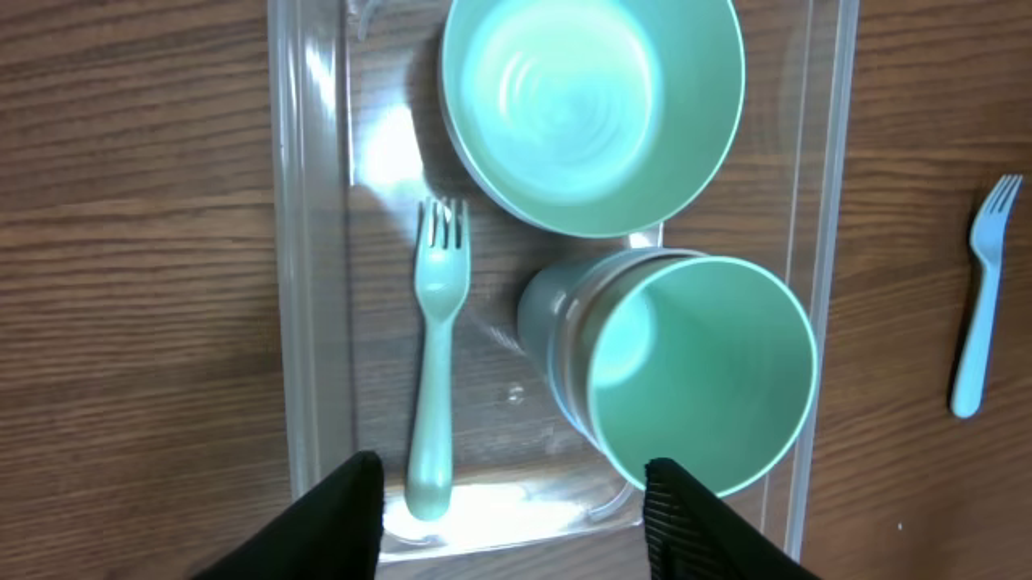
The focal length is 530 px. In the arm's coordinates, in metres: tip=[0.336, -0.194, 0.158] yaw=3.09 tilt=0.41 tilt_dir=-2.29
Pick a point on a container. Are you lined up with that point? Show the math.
Container: pixel (363, 153)
Going straight down, the gripper lands at: (428, 318)
Error right in the image: about -0.027 m
Error up in the image: about 0.076 m
Image right, in the arm's axes = (cos(yaw), sin(yaw)) = (cos(3.09), sin(3.09)) = (-0.999, 0.052)
Image up, in the arm's axes = (-sin(yaw), cos(yaw)) = (-0.052, -0.999)
Move = error right * image right + error up * image up = -0.027 * (-0.999, 0.052) + 0.076 * (-0.052, -0.999) = (0.023, -0.077) m
Target = tip + move = (0.336, -0.194) + (0.023, -0.077) = (0.359, -0.271) m
Distance to move = sqrt(0.023^2 + (-0.077)^2) = 0.080 m
Lined up (within 0.02 m)? 0.080 >= 0.02, so no
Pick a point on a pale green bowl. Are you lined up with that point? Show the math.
Pale green bowl: pixel (592, 86)
Going straight down, the gripper lands at: (428, 318)
Error right in the image: about 0.075 m
Error up in the image: about 0.107 m
Image right, in the arm's axes = (cos(yaw), sin(yaw)) = (cos(3.09), sin(3.09)) = (-0.999, 0.052)
Image up, in the arm's axes = (-sin(yaw), cos(yaw)) = (-0.052, -0.999)
Move = error right * image right + error up * image up = 0.075 * (-0.999, 0.052) + 0.107 * (-0.052, -0.999) = (-0.080, -0.103) m
Target = tip + move = (0.336, -0.194) + (-0.080, -0.103) = (0.256, -0.297) m
Distance to move = sqrt((-0.080)^2 + (-0.103)^2) = 0.130 m
Lined up (within 0.02 m)? 0.130 >= 0.02, so no
